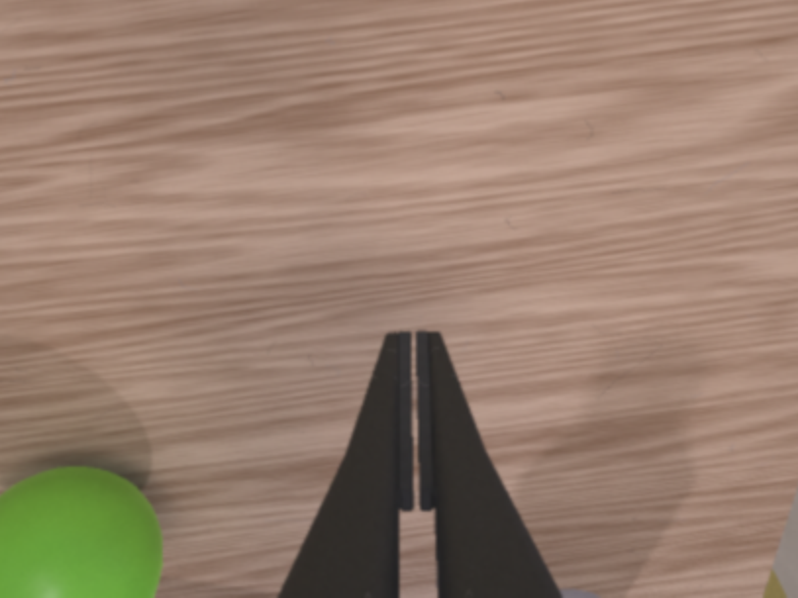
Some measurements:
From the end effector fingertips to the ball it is 18 cm.
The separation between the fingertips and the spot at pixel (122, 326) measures 15 cm.
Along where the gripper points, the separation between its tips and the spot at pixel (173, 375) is 8 cm.
